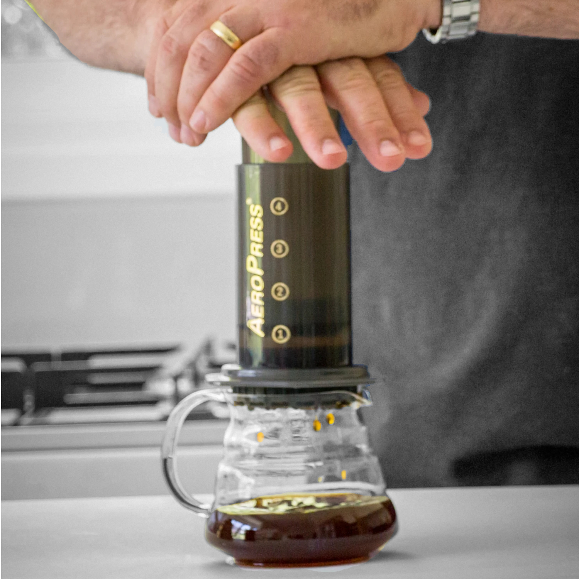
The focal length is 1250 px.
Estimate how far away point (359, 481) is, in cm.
75.8
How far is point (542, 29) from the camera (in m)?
0.909
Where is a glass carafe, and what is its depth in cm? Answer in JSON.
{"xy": [290, 478], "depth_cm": 74.4}
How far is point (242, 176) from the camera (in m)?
0.735
